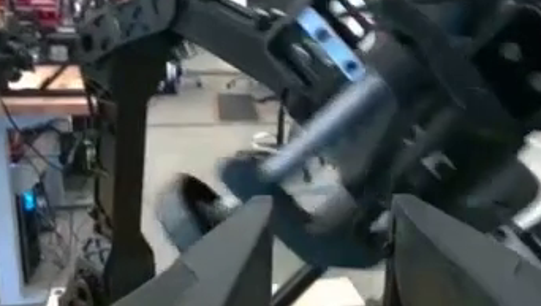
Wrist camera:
front-most of the surface at 244,107, the surface at 35,211: the surface at 35,211
the surface at 350,56 range from camera: 0.2 m
the surface at 38,70 depth: 2.2 m
camera depth of the surface at 187,168: 3.3 m
the surface at 70,295 distance from viewpoint: 0.6 m
the surface at 413,257 distance from lens: 0.1 m
3D dist the surface at 70,295 to the surface at 187,168: 2.7 m
